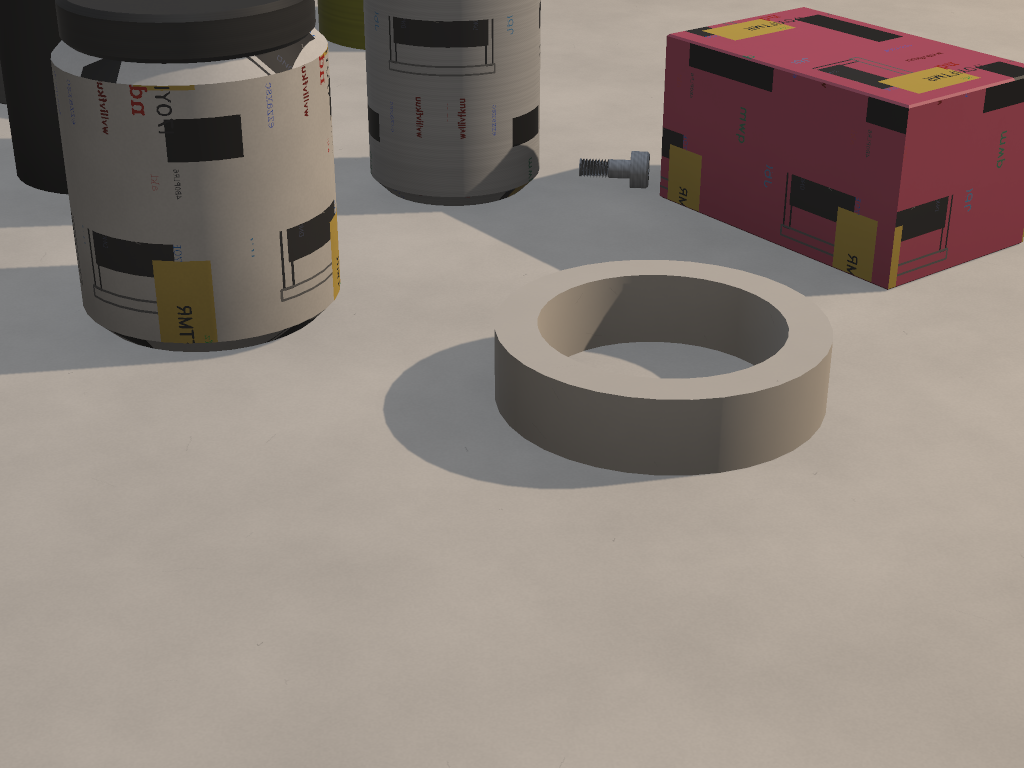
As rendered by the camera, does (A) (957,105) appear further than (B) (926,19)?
No

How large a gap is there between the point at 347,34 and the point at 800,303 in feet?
1.448

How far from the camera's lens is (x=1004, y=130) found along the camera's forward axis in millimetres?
571

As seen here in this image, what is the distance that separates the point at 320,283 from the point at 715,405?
156 millimetres

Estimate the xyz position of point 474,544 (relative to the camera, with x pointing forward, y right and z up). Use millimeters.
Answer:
(413, -10, -42)

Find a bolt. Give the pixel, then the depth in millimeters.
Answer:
(620, 168), 655 millimeters

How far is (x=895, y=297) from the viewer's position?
0.558 meters

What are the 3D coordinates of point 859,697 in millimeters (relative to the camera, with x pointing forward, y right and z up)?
(356, 78, -71)

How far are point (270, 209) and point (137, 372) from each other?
6.7 cm

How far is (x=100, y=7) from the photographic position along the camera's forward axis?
475 millimetres

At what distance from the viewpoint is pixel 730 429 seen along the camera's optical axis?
17.39 inches

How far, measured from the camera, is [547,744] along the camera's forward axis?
34.2 cm

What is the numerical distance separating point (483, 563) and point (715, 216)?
0.263 meters

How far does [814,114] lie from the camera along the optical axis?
0.569 metres

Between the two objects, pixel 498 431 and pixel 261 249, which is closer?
pixel 498 431

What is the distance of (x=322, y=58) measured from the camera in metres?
0.505

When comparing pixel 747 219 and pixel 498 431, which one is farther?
pixel 747 219

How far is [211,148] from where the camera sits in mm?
482

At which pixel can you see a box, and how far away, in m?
(846, 142), 0.560 m
